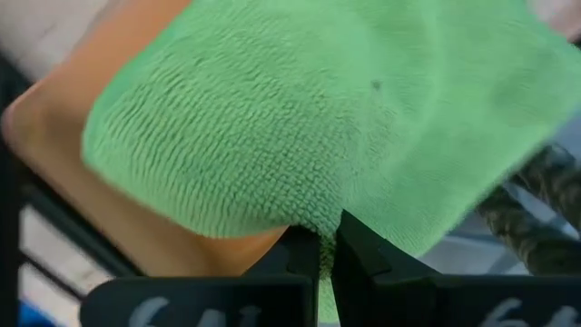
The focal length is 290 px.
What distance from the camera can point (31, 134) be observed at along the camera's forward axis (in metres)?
0.17

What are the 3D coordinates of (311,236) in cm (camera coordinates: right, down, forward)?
(0.5, 1.8, 7.8)

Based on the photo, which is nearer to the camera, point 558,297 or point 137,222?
point 558,297

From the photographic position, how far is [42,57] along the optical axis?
215 millimetres

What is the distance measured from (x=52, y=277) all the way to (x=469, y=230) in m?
1.22

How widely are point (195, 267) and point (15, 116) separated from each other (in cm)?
15.5

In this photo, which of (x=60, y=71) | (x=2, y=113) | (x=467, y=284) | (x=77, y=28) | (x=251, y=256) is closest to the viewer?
(x=467, y=284)

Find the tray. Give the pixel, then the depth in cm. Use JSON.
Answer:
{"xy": [182, 241], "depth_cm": 24.4}

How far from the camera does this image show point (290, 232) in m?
0.08

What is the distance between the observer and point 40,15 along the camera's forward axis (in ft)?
0.68

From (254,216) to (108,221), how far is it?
157 mm

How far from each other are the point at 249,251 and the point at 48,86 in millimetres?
193

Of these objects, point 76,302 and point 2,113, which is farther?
point 76,302

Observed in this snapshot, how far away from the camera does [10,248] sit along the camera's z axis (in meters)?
0.14

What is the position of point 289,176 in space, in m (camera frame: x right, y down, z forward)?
(-0.001, 0.003, 0.091)

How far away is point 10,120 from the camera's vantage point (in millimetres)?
163

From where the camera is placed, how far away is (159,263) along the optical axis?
21.6 centimetres

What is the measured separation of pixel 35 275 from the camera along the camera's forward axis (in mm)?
270

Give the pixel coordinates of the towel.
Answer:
[300,108]
